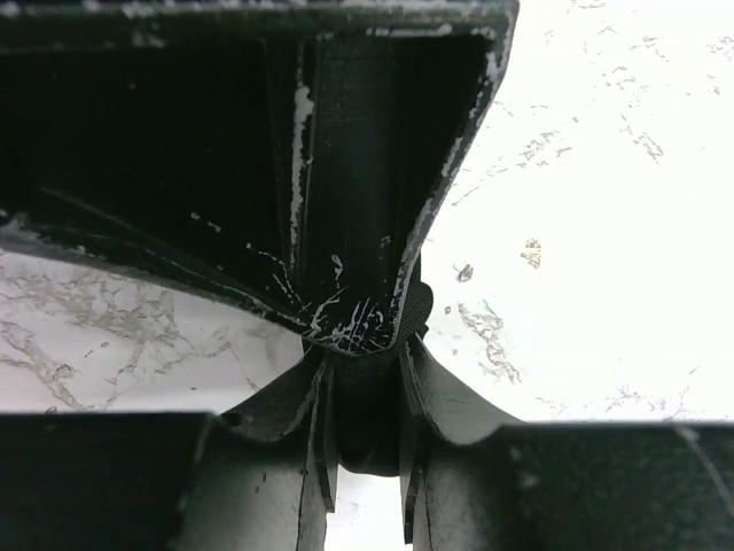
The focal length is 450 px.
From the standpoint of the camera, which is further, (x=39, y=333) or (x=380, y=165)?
(x=39, y=333)

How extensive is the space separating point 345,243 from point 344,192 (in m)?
0.012

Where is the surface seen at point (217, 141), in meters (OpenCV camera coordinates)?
(-0.021, -0.018, 0.061)

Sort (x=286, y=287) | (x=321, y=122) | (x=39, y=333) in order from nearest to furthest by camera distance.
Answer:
1. (x=321, y=122)
2. (x=286, y=287)
3. (x=39, y=333)

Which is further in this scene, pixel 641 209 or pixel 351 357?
pixel 641 209

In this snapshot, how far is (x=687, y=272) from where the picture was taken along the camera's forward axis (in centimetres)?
16.9

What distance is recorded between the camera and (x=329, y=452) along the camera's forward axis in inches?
3.92

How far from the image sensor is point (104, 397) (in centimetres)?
15.0

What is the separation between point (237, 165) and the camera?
6.5cm

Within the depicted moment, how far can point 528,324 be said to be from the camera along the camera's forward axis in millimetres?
165

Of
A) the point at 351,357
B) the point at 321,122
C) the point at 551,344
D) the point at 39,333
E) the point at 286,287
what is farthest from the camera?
the point at 551,344

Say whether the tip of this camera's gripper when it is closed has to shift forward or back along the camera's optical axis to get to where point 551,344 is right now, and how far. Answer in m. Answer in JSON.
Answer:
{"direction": "forward", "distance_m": 0.019}

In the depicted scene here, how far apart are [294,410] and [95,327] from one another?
99mm

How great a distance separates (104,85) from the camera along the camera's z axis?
2.00 inches

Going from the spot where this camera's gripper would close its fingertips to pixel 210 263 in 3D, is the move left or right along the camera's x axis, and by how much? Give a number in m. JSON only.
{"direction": "left", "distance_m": 0.025}

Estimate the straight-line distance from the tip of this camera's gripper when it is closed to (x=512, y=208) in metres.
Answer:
0.064

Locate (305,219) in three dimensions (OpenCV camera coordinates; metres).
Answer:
(-0.011, -0.010, 0.076)

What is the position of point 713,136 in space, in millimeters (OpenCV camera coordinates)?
(120, -50, 156)

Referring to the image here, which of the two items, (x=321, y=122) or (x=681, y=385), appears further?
(x=681, y=385)

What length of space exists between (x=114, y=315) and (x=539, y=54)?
0.521 ft

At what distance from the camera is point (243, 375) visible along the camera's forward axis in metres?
0.155

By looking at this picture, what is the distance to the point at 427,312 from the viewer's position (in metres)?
0.148

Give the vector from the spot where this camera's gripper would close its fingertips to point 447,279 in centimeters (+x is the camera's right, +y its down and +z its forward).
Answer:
(2.7, -1.8, 0.7)

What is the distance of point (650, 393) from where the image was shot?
18.1 centimetres

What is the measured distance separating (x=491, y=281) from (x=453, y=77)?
0.110m

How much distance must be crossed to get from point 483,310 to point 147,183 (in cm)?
12.4

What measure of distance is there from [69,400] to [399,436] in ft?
0.365
